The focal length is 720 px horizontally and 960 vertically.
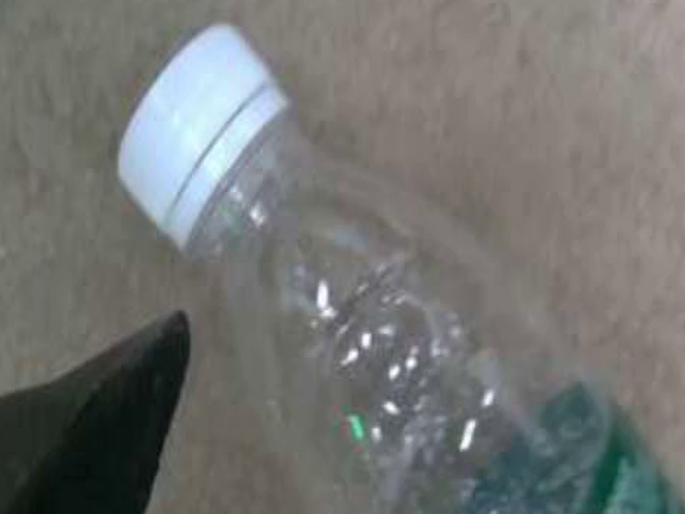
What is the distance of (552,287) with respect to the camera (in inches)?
7.31

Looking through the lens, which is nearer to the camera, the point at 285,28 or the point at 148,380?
the point at 148,380

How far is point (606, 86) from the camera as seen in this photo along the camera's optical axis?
0.629 ft

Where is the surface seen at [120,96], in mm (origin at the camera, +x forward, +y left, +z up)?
(167, 48, 26)

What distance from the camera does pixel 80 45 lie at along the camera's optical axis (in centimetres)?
16.6

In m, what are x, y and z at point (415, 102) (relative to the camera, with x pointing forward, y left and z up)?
(0.181, -0.018, 0.029)

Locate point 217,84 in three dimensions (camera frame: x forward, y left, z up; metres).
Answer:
(0.138, 0.022, 0.023)

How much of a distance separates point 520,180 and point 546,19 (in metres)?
0.03

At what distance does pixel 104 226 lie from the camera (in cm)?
16.5

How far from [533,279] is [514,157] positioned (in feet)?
0.08

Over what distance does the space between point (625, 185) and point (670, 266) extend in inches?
0.88

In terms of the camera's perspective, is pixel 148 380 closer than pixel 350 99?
Yes

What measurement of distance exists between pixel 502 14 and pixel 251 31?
64 millimetres

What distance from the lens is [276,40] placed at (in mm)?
175

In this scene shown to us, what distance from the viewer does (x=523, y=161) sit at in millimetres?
186

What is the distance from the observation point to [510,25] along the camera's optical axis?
187 millimetres

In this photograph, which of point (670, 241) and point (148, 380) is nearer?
point (148, 380)

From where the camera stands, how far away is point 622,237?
0.626 ft

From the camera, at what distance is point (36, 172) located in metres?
0.16

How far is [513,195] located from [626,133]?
0.04m

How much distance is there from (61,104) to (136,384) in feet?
0.25
